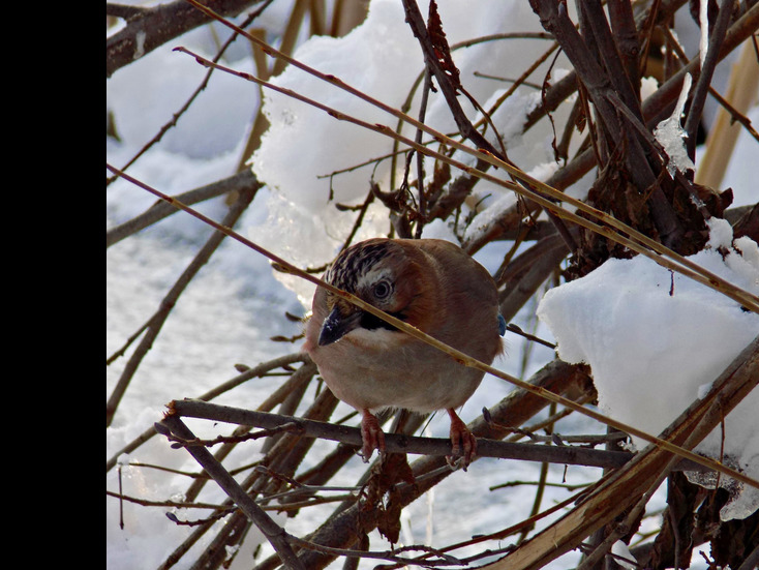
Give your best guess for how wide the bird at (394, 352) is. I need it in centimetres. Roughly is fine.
16 centimeters
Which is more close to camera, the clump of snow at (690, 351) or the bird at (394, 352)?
the clump of snow
